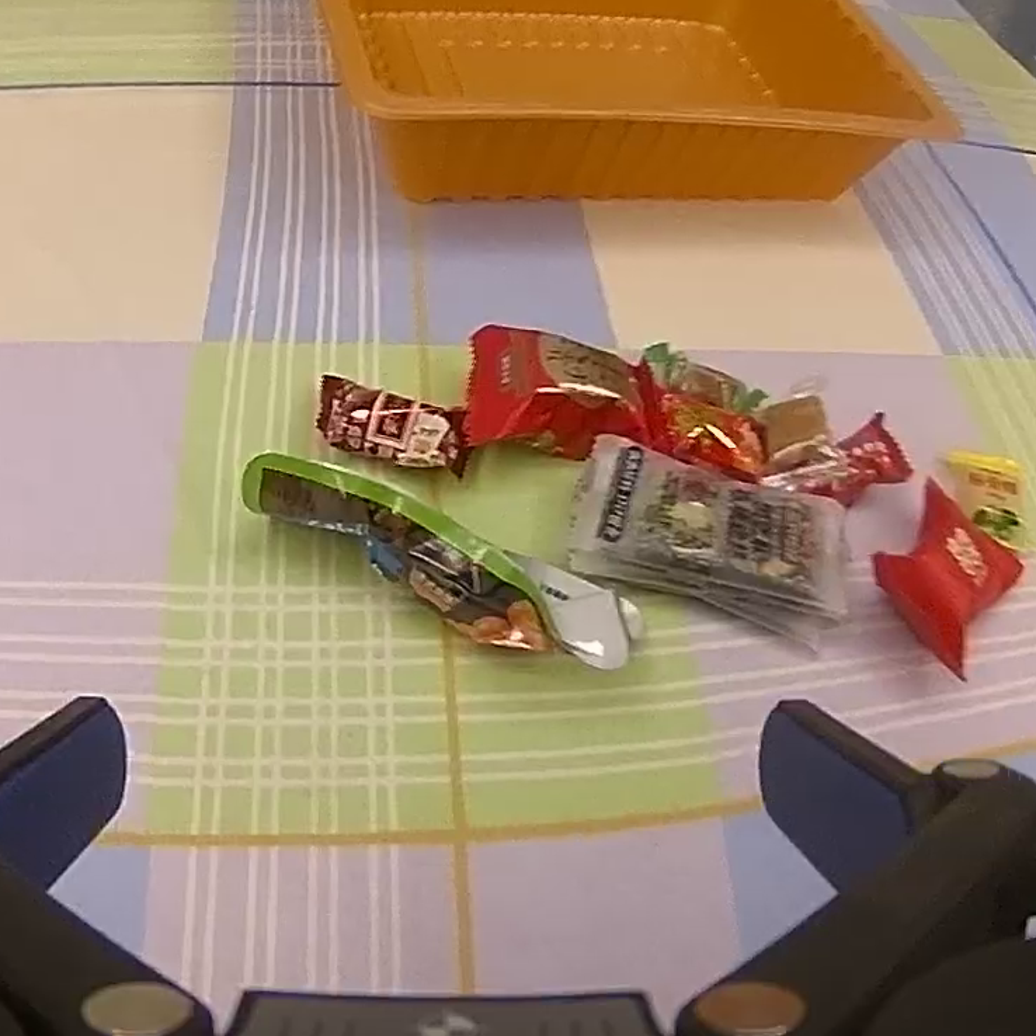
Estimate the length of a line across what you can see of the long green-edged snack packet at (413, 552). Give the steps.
Real size ≈ 11.1 cm
Endpoints: (246, 470), (628, 658)
Apparent size = √((628 - 246)² + (658 - 470)²) = 426 px
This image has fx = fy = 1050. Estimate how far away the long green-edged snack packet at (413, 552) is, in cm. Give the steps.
Depth = focal length × real size / apparent size = 1050 × 11.1 / 426 = 27.4 cm
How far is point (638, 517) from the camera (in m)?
0.298
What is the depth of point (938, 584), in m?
0.285
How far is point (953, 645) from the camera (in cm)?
28.2
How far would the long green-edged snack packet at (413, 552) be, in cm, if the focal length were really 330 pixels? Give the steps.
Depth = focal length × real size / apparent size = 330 × 11.1 / 426 = 8.6 cm
